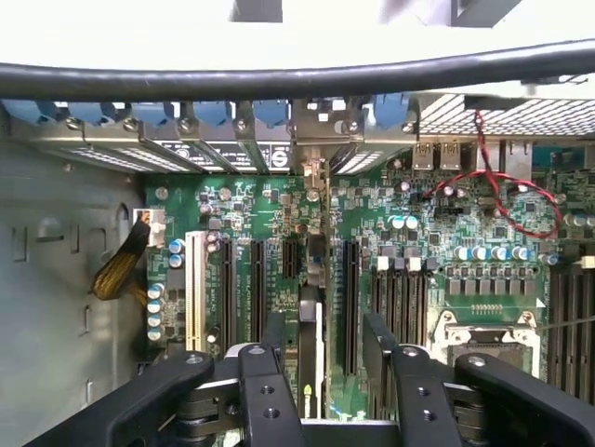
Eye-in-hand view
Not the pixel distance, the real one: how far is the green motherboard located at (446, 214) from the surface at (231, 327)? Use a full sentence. Going straight from the green motherboard located at (446, 214) to the surface at (231, 327) covers 6.3 inches.
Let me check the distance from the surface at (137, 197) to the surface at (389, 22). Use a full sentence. As the crow flies, the surface at (137, 197) to the surface at (389, 22) is 8.4 inches.
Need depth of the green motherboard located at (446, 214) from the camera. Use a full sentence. The scene depth at the green motherboard located at (446, 214) is 9.5 inches.
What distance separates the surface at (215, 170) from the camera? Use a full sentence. As far as I can tell, the surface at (215, 170) is 9.4 inches from the camera.
